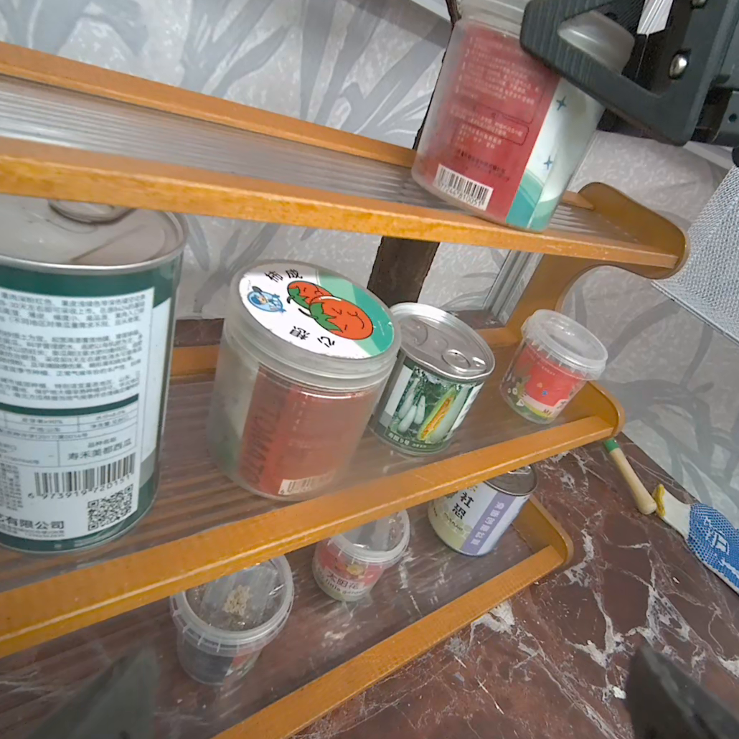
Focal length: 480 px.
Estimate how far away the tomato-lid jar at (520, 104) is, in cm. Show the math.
Actual size ≈ 8.1 cm
Opposite edges: (439, 75), (595, 131)
Apparent size = √((595 − 439)² + (131 − 75)²) = 166 px
Depth = focal length × actual size / apparent size = 480 × 8.1 / 166 = 23.4 cm
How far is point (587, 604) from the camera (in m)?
0.488
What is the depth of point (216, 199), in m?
0.149
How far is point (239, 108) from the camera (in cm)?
22.7
